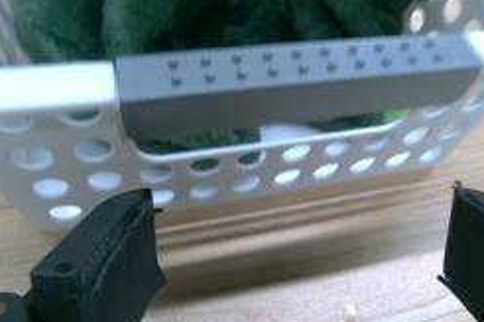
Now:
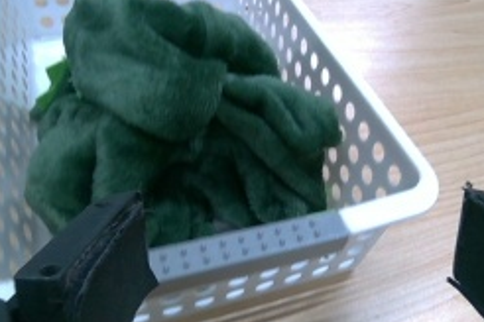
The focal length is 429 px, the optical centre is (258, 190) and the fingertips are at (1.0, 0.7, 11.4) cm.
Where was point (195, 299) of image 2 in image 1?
[236, 176]
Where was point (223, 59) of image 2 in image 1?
out of view
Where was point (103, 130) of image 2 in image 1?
out of view
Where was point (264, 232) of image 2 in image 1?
[360, 46]
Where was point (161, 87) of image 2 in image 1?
out of view
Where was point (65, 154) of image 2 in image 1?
out of view
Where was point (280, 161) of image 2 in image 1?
[354, 11]
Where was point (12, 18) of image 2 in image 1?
out of view
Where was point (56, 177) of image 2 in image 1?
out of view
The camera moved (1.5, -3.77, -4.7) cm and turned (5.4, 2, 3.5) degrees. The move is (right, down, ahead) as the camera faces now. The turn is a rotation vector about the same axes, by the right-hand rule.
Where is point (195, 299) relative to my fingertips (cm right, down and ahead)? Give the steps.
Match in image 1: (236, 176)
Lens distortion: small
Corrected for the turn = (236, 176) rotated by (-5.4, -2, -3.5) degrees = (221, 218)
Parallax in y = 218 − 299 = -81 px
Pixels from centre = 218 − 190 = 28 px
Depth = (focal length × move down − pixels from centre × move ahead) ÷ parallax = (429 × (-3.77) − 28 × (-4.7)) ÷ (-81) = (-1617.33 − (-131.6)) ÷ (-81) = -1485.73 ÷ (-81) = 18.3 cm
Right of the camera = (x − centre x) × depth ÷ focal length = (195 − 258) × 18.3 ÷ 429 = -2.7 cm
Down from the camera = (y − centre y) × depth ÷ focal length = (299 − 190) × 18.3 ÷ 429 = 4.6 cm
Offset = (right, down, depth) − fingertips = (-2.7, 4.6, 18.3) − (1.0, 0.7, 11.4) = (-3.7, 3.9, 6.9) cm
Between the fingers? no
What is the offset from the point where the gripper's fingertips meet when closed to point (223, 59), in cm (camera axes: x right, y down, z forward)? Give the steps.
Match in image 1: out of view, so can't triangulate
Depth ≈ 20.0 cm
Right of the camera = (x − centre x) × depth ÷ focal length = (223 − 258) × 20.0 ÷ 429 = -1.6 cm
Down from the camera = (y − centre y) × depth ÷ focal length = (59 − 190) × 20.0 ÷ 429 = -6.1 cm
Offset = (right, down, depth) − fingertips = (-1.6, -6.1, 20.0) − (1.0, 0.7, 11.4) = (-2.6, -6.8, 8.6) cm
Between the fingers? no
